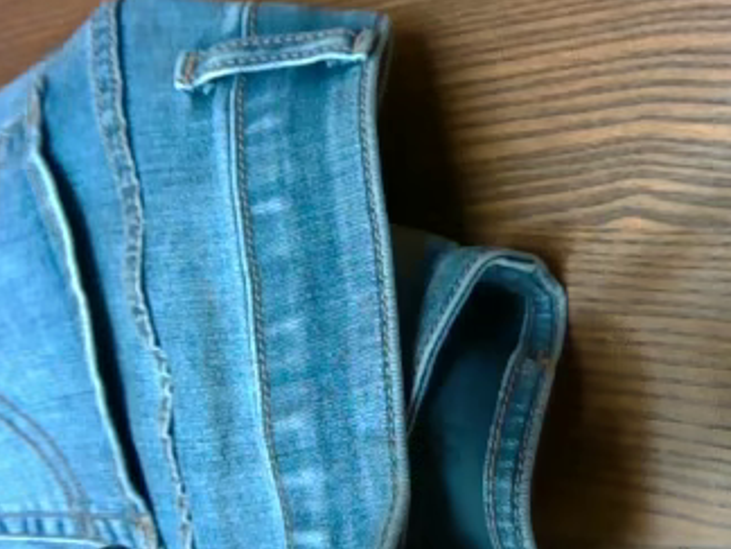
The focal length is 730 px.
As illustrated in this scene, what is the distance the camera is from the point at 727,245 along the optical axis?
0.539 feet

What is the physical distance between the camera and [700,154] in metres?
0.167

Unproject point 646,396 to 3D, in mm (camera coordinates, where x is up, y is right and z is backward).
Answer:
(-32, 74, -182)

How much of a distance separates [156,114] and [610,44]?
4.43 inches

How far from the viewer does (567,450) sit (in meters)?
0.198

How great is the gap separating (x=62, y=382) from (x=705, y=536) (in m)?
0.186

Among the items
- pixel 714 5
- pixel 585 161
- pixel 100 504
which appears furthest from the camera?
pixel 100 504

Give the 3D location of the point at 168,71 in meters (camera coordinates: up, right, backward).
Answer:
(0.049, -0.046, -0.190)

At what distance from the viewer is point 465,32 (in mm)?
203

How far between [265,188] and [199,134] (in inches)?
0.92

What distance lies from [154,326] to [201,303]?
1.9 cm

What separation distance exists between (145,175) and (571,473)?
13.7 centimetres

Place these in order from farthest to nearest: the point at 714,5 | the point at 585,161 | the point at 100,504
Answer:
1. the point at 100,504
2. the point at 585,161
3. the point at 714,5

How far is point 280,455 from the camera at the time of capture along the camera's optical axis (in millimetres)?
172

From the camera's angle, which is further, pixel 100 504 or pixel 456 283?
pixel 100 504

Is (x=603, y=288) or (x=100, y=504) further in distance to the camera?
(x=100, y=504)

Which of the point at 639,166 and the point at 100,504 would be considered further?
the point at 100,504

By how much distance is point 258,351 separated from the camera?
17.4cm

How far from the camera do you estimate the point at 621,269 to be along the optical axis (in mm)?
182

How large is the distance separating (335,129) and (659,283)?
3.44 inches

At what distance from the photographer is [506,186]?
0.201m

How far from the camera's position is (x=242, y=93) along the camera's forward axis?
178 mm

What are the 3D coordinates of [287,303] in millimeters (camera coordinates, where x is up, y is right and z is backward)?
(-7, -17, -170)
